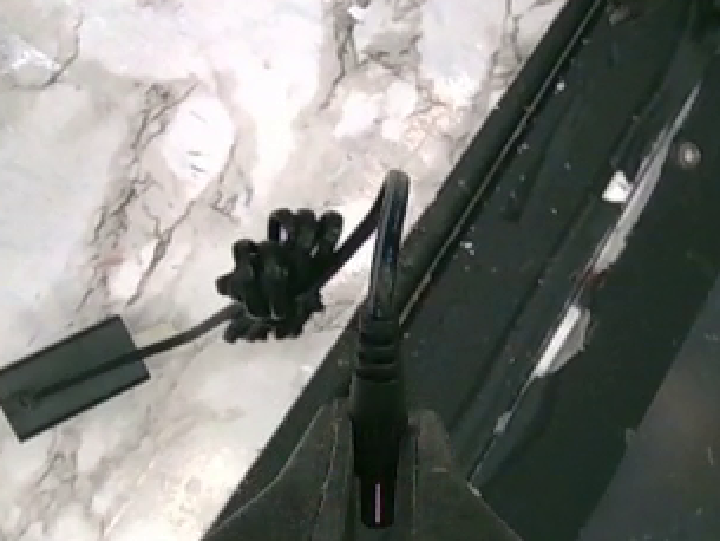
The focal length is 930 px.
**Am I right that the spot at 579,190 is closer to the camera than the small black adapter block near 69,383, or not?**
nope

